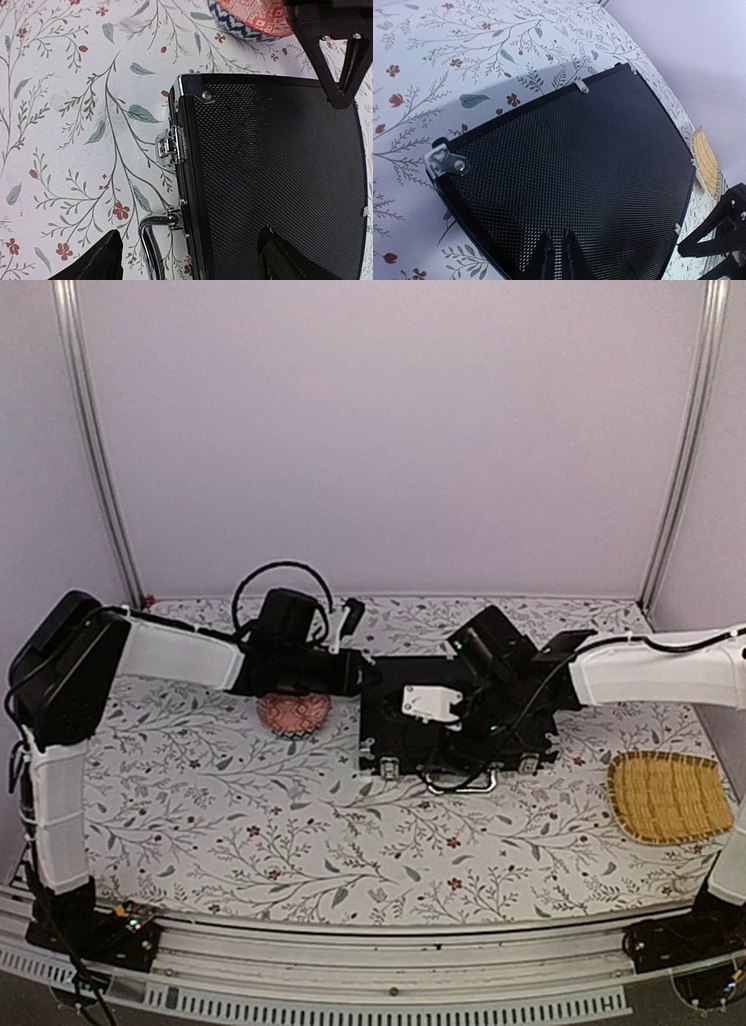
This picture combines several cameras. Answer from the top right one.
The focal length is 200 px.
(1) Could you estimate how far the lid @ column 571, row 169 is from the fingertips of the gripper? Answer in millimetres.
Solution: about 56 mm
